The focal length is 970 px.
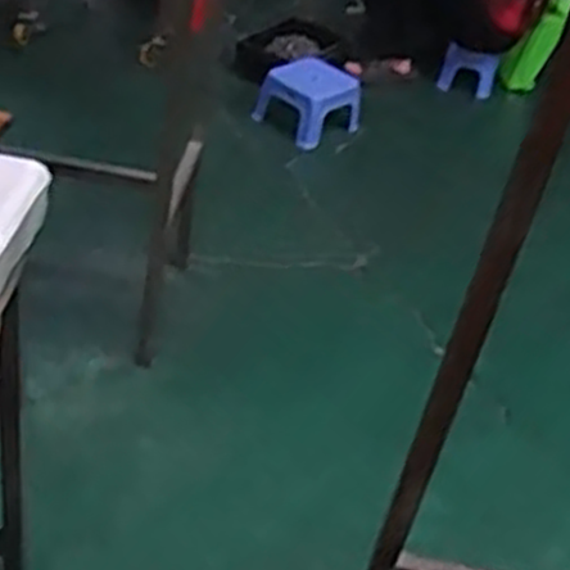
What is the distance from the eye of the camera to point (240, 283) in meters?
2.280

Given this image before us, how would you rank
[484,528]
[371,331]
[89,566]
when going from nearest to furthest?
[89,566] < [484,528] < [371,331]

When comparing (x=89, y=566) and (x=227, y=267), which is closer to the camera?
(x=89, y=566)

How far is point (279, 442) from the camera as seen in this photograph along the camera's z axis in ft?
6.100

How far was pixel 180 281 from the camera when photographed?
2.183 metres

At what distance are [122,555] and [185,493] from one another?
0.588 feet

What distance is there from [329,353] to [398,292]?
491 millimetres

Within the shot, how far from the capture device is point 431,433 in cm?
117.7

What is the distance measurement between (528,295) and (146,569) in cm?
120.5

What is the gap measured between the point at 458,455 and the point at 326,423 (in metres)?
0.262

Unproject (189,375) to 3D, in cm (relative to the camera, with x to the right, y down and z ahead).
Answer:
(-19.8, 18.8, 198.8)

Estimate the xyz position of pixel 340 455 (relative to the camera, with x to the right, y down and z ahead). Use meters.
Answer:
(0.104, 0.321, 1.825)

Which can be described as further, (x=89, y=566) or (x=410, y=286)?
(x=410, y=286)

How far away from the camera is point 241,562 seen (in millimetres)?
1669

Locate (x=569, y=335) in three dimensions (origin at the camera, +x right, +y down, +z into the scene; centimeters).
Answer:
(66.2, 12.3, 234.8)

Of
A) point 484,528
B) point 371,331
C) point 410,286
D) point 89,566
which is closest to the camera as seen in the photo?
point 89,566

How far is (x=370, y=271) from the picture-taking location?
256.7 cm

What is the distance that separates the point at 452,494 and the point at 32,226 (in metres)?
1.091

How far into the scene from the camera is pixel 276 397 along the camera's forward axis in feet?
6.386

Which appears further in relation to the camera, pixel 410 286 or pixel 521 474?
pixel 410 286

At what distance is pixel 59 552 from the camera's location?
1.614 meters

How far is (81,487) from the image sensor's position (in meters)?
1.774

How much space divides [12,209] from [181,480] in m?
0.891
